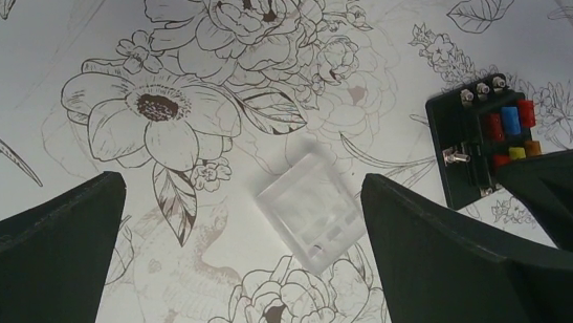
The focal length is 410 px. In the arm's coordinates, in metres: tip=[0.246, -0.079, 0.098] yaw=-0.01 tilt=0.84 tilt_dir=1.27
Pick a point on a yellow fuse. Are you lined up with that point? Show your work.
Yellow fuse: pixel (516, 153)
Spot straight below the gripper: (186, 150)
Offset right in the picture: about 0.223 m
Offset up in the picture: about -0.009 m
Picture right, in the arm's axes = (cos(yaw), sin(yaw)) = (cos(-0.01), sin(-0.01)) = (1.000, -0.010)
Picture up, in the arm's axes = (-sin(yaw), cos(yaw)) = (0.010, 1.000)
Move = offset right * picture right + offset up * picture up = 0.223 * (1.000, -0.010) + (-0.009) * (0.010, 1.000) = (0.223, -0.011) m
Target = tip + move = (0.246, -0.079) + (0.223, -0.011) = (0.469, -0.090) m
Distance to move = sqrt(0.223^2 + (-0.011)^2) = 0.223 m
Lined up (within 0.02 m)? 0.223 >= 0.02, so no
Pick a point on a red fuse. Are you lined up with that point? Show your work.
Red fuse: pixel (526, 106)
Spot straight below the gripper: (186, 150)
Offset right in the picture: about 0.231 m
Offset up in the picture: about 0.023 m
Picture right, in the arm's axes = (cos(yaw), sin(yaw)) = (cos(-0.01), sin(-0.01)) = (1.000, -0.010)
Picture up, in the arm's axes = (-sin(yaw), cos(yaw)) = (0.010, 1.000)
Move = offset right * picture right + offset up * picture up = 0.231 * (1.000, -0.010) + 0.023 * (0.010, 1.000) = (0.231, 0.021) m
Target = tip + move = (0.246, -0.079) + (0.231, 0.021) = (0.477, -0.058) m
Distance to move = sqrt(0.231^2 + 0.021^2) = 0.232 m
Lined up (within 0.02 m)? 0.232 >= 0.02, so no
